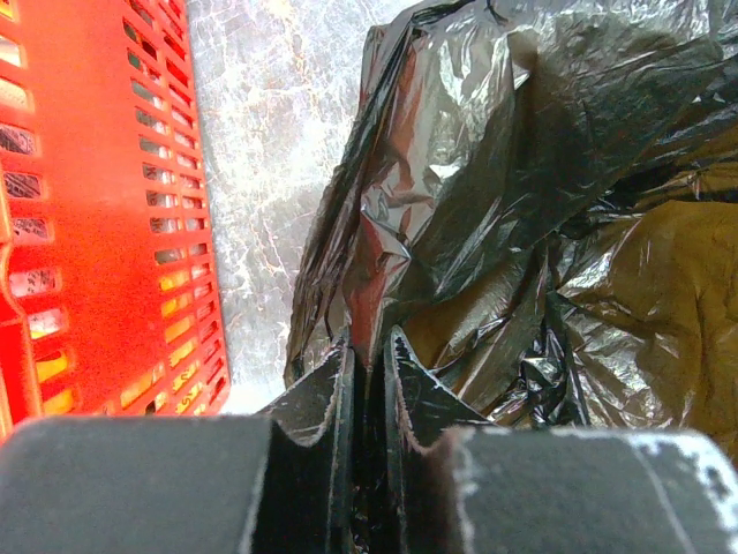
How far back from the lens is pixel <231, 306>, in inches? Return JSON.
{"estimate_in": 14.2}
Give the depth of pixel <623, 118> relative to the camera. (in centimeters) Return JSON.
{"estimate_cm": 14.0}
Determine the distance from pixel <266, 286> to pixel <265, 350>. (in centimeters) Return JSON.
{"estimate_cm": 5.2}
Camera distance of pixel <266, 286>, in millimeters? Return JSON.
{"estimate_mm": 357}
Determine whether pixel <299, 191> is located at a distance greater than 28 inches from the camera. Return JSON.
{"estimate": false}
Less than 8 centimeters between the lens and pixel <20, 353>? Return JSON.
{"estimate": false}
